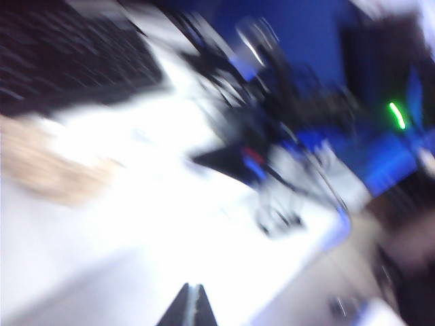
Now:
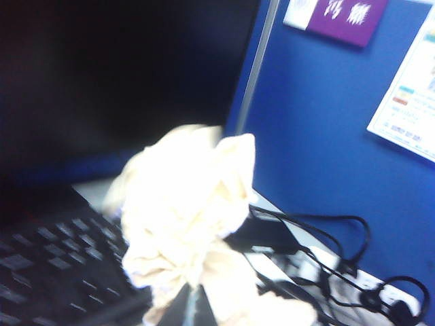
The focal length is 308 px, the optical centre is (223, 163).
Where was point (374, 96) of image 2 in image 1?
out of view
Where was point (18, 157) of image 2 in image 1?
out of view
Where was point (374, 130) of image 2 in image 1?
out of view
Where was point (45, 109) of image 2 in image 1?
out of view
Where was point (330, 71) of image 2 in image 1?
out of view
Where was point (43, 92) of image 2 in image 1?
out of view
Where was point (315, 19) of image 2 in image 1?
out of view
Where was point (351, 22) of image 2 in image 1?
out of view
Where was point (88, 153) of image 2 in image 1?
out of view
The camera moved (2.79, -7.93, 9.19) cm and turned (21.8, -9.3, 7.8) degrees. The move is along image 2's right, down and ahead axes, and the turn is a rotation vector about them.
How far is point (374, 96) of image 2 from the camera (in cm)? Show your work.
In image 1: out of view, so can't triangulate
Depth by eye ≈ 50.0 cm
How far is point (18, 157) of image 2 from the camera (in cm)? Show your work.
In image 1: out of view, so can't triangulate
Depth by eye ≈ 29.9 cm
